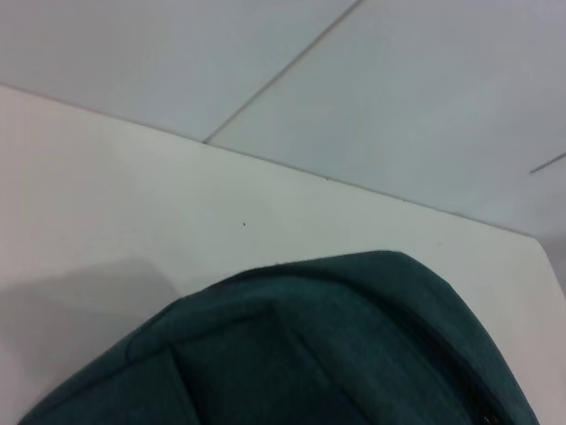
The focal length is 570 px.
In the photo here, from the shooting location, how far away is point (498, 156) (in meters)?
0.595

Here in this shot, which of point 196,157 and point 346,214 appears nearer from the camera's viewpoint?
point 196,157

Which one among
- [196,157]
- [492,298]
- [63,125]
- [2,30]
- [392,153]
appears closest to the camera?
[2,30]

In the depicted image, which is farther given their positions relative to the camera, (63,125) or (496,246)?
(496,246)

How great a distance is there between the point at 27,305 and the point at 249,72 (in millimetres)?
204

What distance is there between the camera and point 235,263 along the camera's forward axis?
0.425m

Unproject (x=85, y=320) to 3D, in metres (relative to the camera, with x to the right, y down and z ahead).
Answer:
(-0.110, 0.060, 0.320)

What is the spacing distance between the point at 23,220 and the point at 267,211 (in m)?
0.205

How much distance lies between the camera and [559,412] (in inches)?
26.92

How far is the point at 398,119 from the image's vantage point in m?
0.491

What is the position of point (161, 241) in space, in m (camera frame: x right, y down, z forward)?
(-0.082, 0.019, 0.384)

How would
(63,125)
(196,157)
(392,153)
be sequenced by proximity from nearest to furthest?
(63,125) < (196,157) < (392,153)

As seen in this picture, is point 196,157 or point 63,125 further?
point 196,157

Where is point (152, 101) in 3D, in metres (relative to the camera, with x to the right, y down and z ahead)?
(-0.090, -0.078, 0.398)

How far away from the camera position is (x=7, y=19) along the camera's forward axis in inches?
12.18

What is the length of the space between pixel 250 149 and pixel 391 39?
154 millimetres

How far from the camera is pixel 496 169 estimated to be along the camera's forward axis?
0.627 meters

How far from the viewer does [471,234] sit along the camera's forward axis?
0.741m

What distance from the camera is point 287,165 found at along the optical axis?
526 mm

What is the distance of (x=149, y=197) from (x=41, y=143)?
7.7 centimetres

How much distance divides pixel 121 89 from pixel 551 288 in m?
0.705

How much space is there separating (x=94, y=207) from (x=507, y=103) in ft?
1.162

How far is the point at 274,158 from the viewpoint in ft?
1.670
